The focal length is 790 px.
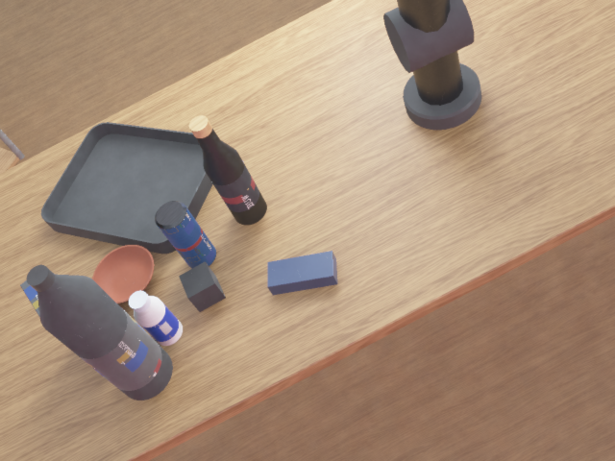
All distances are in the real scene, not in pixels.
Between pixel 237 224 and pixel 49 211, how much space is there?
1.244 ft

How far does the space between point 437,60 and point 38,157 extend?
0.83 metres

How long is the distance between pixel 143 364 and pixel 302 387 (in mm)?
792

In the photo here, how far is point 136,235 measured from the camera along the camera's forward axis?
4.552 ft

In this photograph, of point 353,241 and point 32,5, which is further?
point 32,5

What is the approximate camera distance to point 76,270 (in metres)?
1.39

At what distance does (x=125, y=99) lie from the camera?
2.64 meters

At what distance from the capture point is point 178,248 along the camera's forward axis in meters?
1.25

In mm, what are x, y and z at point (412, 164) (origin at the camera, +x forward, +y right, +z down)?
(1308, 174, -109)

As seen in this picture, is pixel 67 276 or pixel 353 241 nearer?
pixel 67 276

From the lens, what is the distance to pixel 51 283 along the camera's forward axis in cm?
98.6

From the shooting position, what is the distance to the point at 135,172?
147.5 cm

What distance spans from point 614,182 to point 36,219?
40.05 inches

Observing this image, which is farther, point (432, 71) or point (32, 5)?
point (32, 5)

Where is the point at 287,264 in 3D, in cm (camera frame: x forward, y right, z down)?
(123.4, -3.1, 5.3)

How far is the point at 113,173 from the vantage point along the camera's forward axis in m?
1.49

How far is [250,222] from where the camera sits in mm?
1328

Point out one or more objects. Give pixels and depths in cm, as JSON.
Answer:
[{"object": "block", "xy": [202, 286], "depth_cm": 123.1}, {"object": "tray", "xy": [127, 184], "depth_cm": 146.3}]
